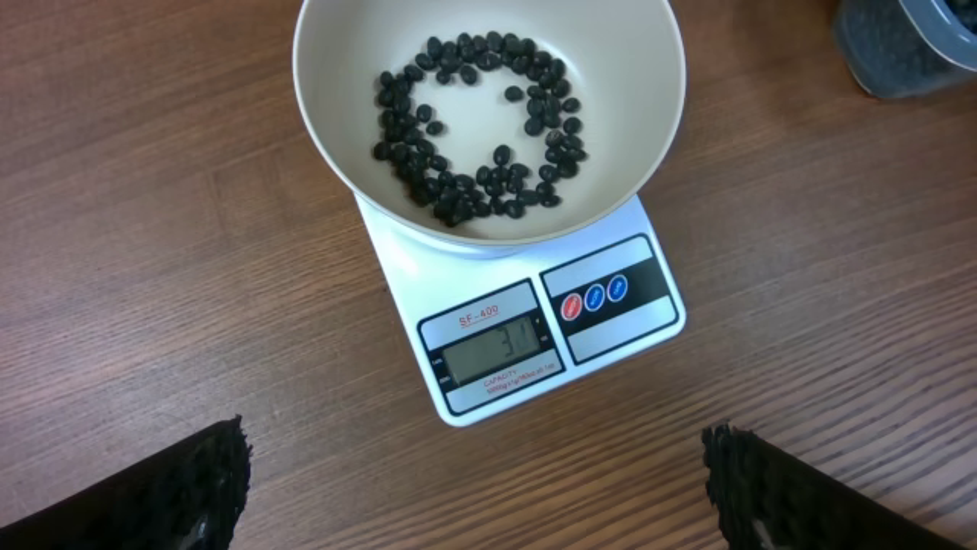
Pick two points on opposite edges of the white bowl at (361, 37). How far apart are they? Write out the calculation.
Real span ≈ 15.5 cm
Edges: (306, 122), (678, 122)
Apparent span = 678 − 306 = 372 px
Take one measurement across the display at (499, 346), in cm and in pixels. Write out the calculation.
Real span ≈ 5.0 cm
Edges: (450, 368), (534, 332)
Apparent span = √((534 − 450)² + (368 − 332)²) = 91 px
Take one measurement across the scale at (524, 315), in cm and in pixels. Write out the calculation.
Real span ≈ 15.1 cm
Edges: (400, 316), (650, 221)
Apparent span = √((650 − 400)² + (316 − 221)²) = 267 px
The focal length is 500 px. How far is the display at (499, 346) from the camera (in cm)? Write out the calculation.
Distance = focal length × real span ÷ apparent span = 500 × 5.0 ÷ 91 = 27.5 cm
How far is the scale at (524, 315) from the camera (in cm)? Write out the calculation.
Distance = focal length × real span ÷ apparent span = 500 × 15.1 ÷ 267 = 28.3 cm
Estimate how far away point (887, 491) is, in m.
0.291
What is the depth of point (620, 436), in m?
0.286
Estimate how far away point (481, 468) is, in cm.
27.8
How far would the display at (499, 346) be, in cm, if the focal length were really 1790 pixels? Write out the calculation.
Distance = focal length × real span ÷ apparent span = 1790 × 5.0 ÷ 91 = 98.4 cm
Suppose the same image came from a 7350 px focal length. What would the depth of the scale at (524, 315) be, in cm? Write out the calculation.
Distance = focal length × real span ÷ apparent span = 7350 × 15.1 ÷ 267 = 415.7 cm
